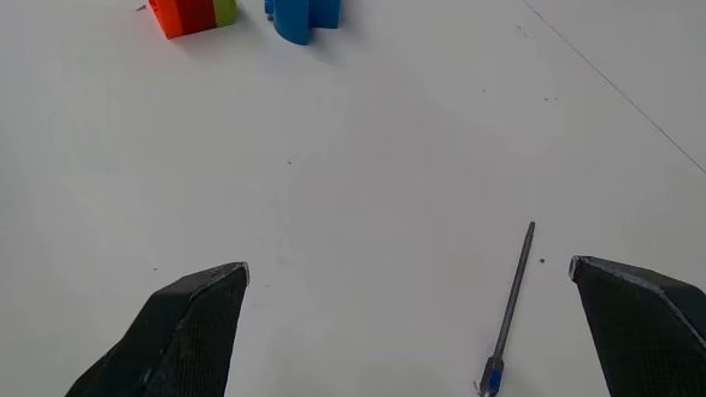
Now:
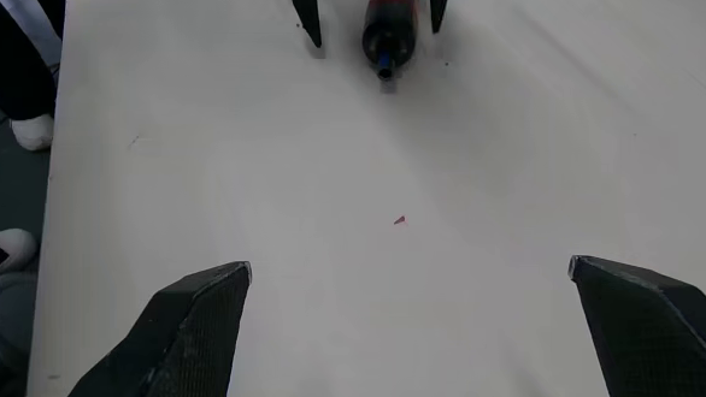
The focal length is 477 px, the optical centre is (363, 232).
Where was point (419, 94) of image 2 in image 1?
out of view
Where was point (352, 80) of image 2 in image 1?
out of view
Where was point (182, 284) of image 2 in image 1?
on the gripper
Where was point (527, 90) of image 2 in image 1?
out of view
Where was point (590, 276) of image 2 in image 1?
on the gripper
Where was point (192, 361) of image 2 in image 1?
on the gripper
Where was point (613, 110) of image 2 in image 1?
out of view
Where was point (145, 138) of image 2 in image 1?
out of view
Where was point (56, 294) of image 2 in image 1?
out of view
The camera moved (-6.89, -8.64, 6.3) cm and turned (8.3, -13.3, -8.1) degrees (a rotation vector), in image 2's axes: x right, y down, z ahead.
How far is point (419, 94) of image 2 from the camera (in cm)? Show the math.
Same point in image 1: out of view, so can't triangulate
Estimated depth ≈ 29.3 cm
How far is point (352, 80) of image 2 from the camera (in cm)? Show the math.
Same point in image 1: out of view, so can't triangulate
Estimated depth ≈ 29.8 cm
